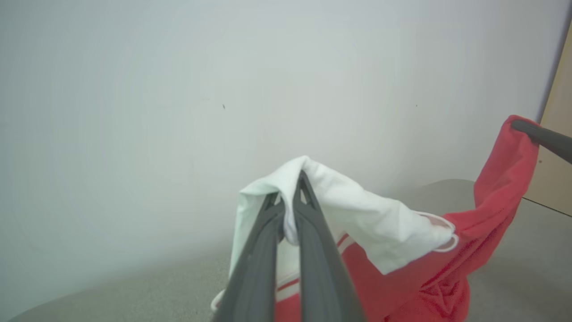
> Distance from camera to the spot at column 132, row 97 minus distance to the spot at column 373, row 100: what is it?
Estimated -21.0cm.
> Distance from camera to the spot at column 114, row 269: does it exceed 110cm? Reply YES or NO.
NO
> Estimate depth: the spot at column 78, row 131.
Around 38.0cm.
